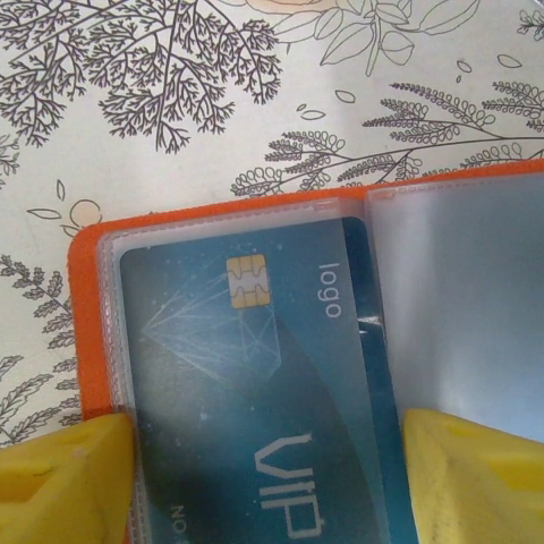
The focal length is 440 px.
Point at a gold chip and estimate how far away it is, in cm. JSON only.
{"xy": [247, 283], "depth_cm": 9.6}
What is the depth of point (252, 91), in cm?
11.3
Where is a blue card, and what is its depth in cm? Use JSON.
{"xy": [234, 375], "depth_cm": 9.3}
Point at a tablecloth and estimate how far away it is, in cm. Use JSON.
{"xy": [30, 103], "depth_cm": 10.8}
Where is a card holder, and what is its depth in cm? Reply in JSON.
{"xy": [88, 329], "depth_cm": 9.9}
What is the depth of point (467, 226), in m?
0.10
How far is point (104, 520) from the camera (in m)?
0.08
